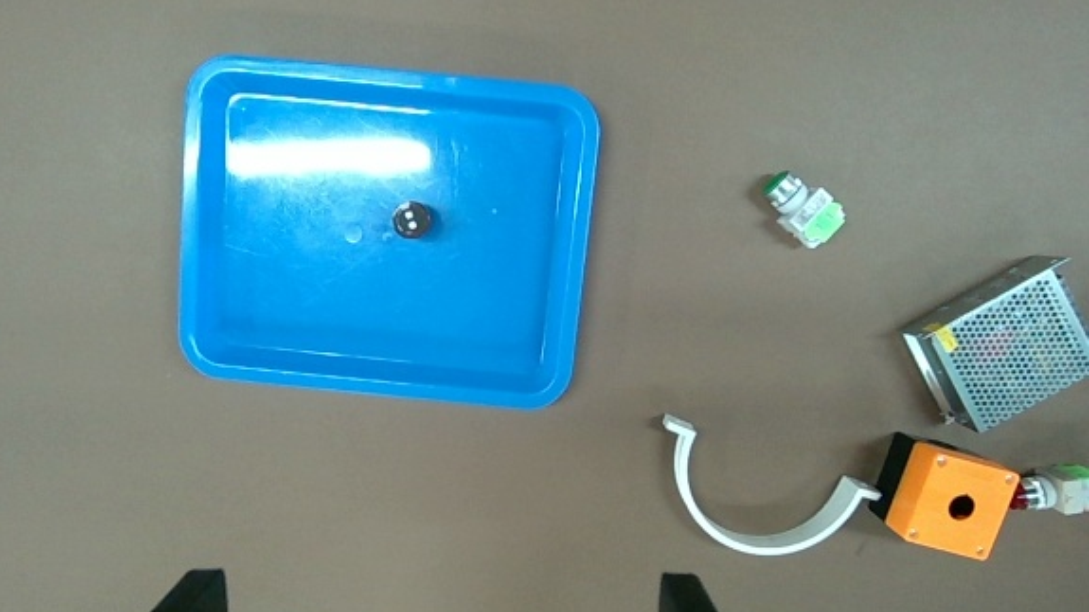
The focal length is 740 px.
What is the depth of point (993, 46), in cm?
59.0
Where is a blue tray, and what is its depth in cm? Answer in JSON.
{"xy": [303, 287], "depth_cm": 63.2}
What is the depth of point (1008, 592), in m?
0.668
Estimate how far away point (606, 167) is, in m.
0.612
